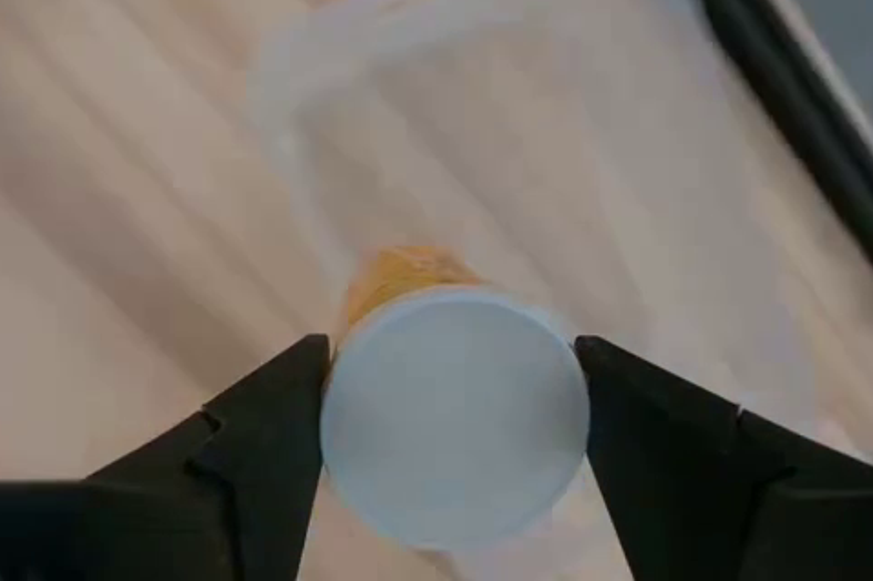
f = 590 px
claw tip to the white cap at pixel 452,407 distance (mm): 17
